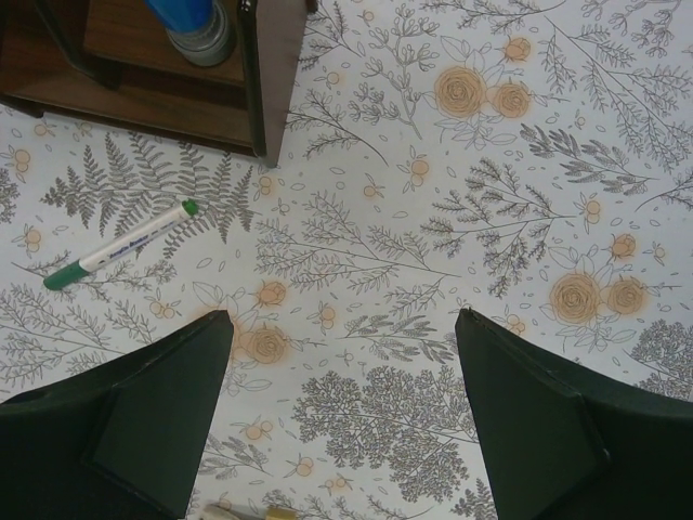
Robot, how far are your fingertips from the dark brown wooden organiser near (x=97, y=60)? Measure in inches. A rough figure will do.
9in
